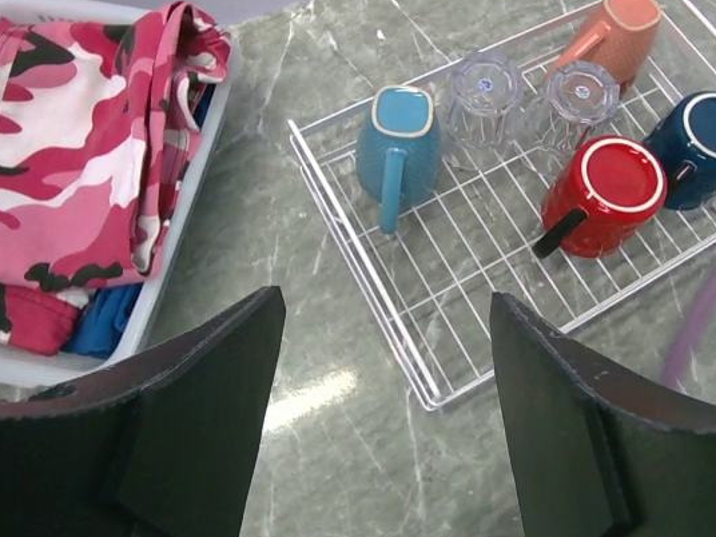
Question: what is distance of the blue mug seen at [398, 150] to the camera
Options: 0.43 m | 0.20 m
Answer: 0.43 m

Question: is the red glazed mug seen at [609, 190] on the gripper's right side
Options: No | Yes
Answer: Yes

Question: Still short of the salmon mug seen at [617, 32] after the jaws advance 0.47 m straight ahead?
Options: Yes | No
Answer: No

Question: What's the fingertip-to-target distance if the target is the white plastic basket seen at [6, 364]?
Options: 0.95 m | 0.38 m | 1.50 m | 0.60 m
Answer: 0.38 m

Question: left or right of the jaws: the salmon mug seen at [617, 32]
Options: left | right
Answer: right

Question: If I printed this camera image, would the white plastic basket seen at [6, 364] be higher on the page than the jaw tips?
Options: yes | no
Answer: no

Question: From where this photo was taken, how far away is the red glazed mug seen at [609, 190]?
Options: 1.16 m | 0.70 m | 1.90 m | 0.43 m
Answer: 0.43 m

